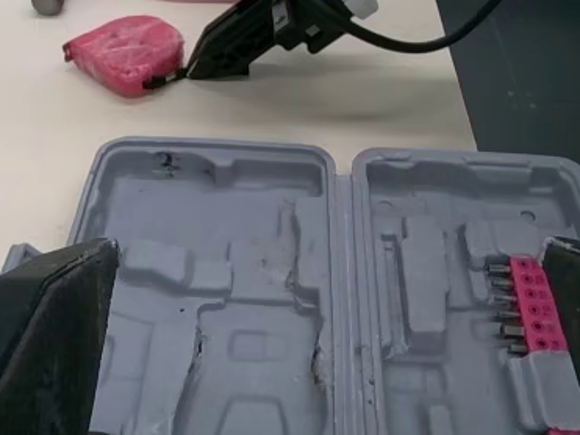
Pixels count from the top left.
The distance from the camera to pixel [61, 304] is 7.6 centimetres.
From the look of it, pixel [75, 271] is 8.2 centimetres from the camera.
Given pixel [501, 395] and pixel [269, 104], the farther one from the lens is pixel [269, 104].
